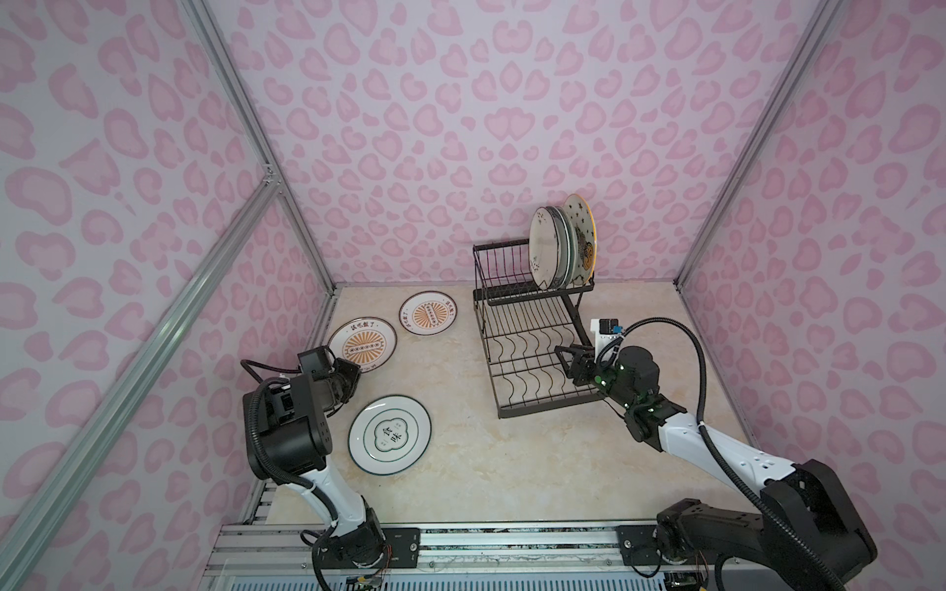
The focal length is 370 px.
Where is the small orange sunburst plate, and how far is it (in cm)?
(425, 311), 115.2 cm
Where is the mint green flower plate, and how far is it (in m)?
(573, 272), 0.836 m
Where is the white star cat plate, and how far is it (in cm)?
(579, 208), 87.7 cm
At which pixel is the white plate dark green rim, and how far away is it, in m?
(562, 227), 0.809 m
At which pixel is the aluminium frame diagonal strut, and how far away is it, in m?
(115, 406), 0.530 m
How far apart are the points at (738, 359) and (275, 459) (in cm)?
110.3
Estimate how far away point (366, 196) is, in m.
1.024
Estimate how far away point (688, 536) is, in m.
0.621
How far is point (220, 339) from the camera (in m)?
0.790
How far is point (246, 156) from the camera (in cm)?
86.3
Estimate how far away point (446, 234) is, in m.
1.120
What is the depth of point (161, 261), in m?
0.649
